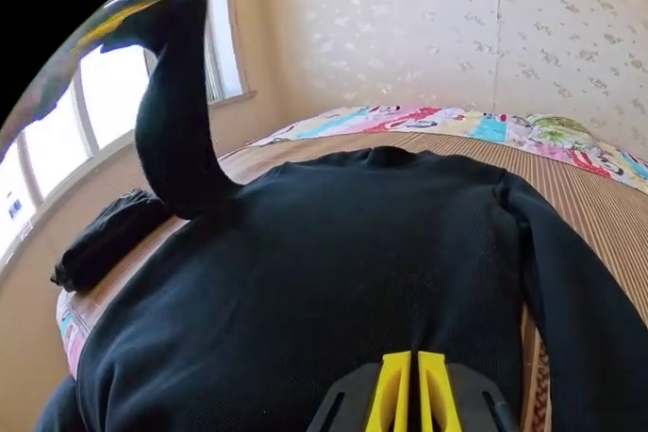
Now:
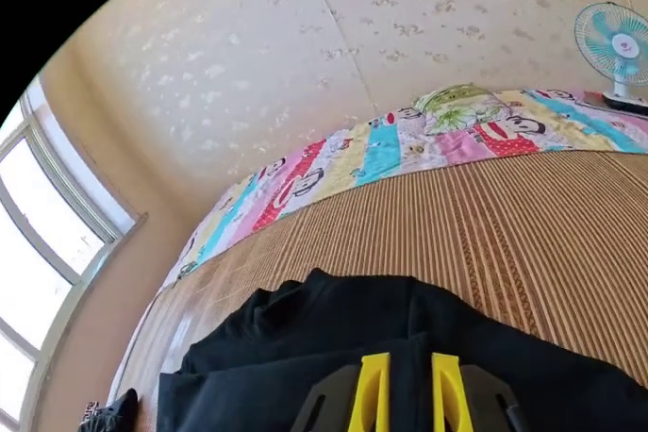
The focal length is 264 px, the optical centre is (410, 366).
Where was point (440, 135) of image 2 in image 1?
[540, 143]
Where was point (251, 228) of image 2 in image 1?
[360, 131]
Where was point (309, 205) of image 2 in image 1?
[421, 133]
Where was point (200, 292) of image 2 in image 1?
[296, 151]
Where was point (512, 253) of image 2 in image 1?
[576, 205]
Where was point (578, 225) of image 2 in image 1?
[624, 216]
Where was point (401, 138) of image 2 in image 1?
[508, 131]
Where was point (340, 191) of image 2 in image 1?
[451, 134]
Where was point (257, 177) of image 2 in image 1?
[368, 109]
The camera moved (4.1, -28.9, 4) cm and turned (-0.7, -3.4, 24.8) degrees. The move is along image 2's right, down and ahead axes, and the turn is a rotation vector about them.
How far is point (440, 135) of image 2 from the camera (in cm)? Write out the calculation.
In image 1: (540, 143)
Lens distortion: too large to triangulate
Depth by eye ≈ 72.6 cm
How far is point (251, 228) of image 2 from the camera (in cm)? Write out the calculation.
In image 1: (360, 131)
Lens distortion: too large to triangulate
Depth by eye ≈ 76.2 cm
